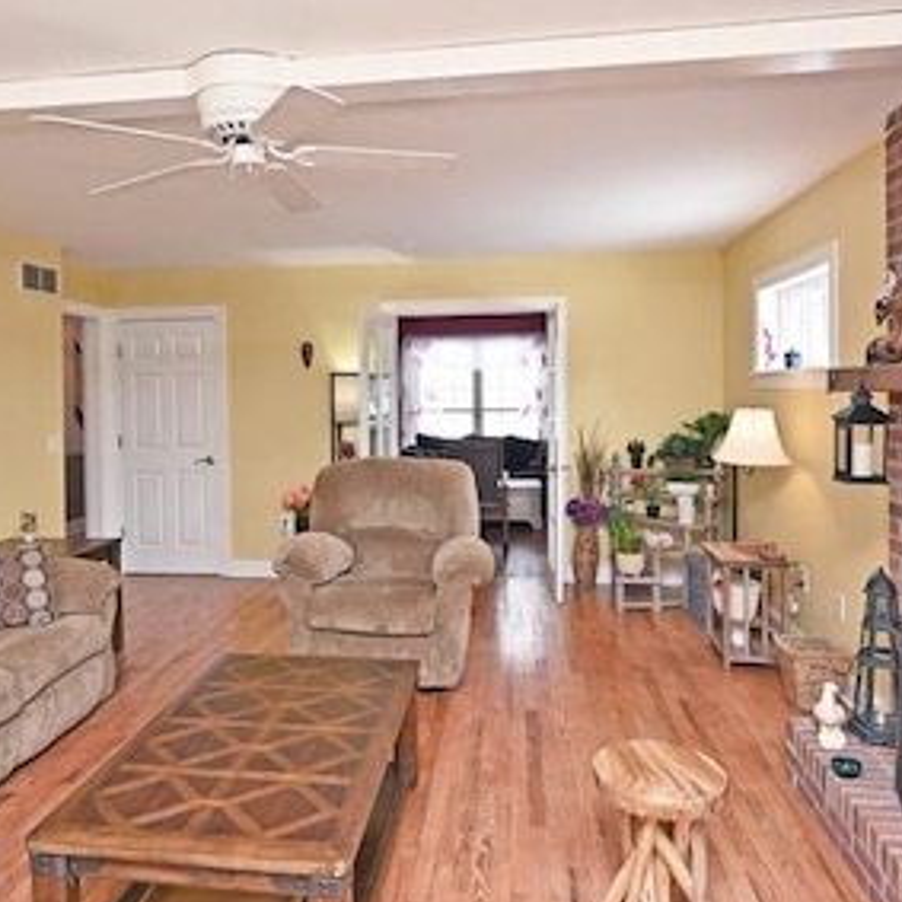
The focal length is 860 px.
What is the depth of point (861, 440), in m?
3.011
